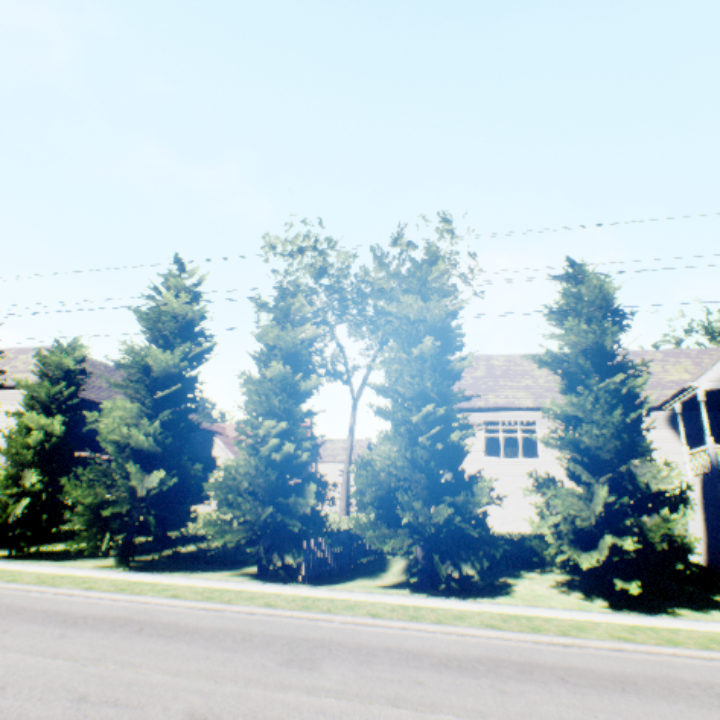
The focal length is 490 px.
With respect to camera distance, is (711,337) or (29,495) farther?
(711,337)

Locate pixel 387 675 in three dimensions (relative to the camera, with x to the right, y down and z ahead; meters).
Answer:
(0.47, 4.95, 8.20)

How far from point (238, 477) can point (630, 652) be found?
13012 millimetres

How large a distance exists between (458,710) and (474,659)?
2413 millimetres

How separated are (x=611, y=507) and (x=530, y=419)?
12.1 m

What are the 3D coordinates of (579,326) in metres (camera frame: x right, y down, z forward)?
(6.93, -1.07, 14.93)

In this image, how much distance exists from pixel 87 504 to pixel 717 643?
18.1 meters

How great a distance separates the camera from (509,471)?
25.0 m

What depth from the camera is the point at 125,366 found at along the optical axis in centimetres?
1994

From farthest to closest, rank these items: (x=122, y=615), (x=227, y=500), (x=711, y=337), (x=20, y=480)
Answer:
(x=711, y=337) > (x=20, y=480) > (x=227, y=500) > (x=122, y=615)

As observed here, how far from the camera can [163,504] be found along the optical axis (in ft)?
61.8

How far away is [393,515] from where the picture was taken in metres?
16.6

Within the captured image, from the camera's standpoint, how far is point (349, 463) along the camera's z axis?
3774cm

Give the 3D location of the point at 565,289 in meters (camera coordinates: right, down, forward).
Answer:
(6.93, -2.36, 15.84)

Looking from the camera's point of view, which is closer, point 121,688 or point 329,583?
point 121,688

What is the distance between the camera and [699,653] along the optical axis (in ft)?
31.4

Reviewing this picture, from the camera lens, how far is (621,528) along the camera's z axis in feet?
44.6

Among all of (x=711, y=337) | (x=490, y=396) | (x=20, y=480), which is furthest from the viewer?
(x=711, y=337)

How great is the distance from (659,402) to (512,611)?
16094mm

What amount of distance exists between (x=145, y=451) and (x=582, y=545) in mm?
15641

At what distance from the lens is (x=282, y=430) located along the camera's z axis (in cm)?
1787

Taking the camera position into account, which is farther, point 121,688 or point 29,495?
point 29,495

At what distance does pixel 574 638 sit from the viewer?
10263 mm
